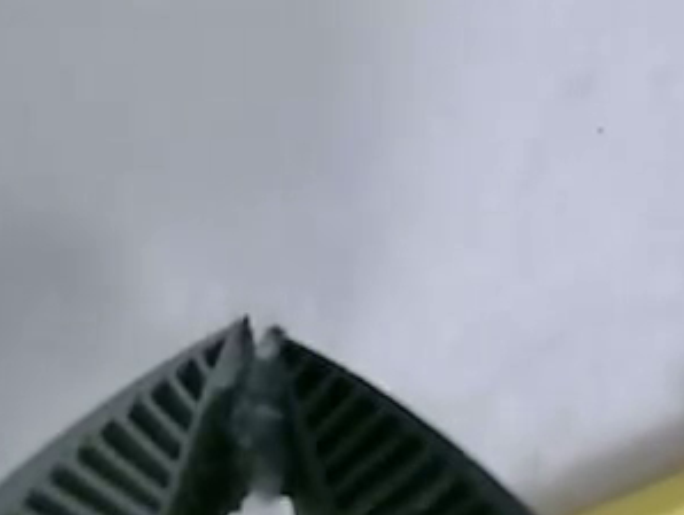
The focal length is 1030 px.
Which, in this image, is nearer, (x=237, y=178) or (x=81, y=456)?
(x=81, y=456)

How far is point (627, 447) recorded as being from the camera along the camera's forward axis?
153mm

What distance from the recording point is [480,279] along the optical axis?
0.15 metres

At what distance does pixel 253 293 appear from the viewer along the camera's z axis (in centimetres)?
14.6

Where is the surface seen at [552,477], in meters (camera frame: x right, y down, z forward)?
(0.030, 0.031, 0.152)

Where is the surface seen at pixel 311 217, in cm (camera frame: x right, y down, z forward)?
(-0.4, -0.6, 14.6)

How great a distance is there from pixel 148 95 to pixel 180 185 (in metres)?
0.01

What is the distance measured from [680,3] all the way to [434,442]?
0.08 meters

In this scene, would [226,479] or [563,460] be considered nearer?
[226,479]

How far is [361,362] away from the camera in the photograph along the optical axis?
14.9cm

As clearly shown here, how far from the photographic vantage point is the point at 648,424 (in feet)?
0.50

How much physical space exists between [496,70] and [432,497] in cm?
6.9

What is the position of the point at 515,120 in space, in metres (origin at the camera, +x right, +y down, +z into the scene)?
(0.025, -0.020, 0.148)

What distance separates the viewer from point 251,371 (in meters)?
0.12

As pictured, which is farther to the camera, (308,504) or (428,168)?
(428,168)

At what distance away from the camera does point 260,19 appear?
0.14 metres

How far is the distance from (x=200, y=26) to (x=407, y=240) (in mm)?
42

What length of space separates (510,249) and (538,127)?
18mm

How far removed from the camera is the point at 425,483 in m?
0.10

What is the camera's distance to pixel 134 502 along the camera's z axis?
99mm

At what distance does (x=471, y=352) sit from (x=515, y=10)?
0.05 m
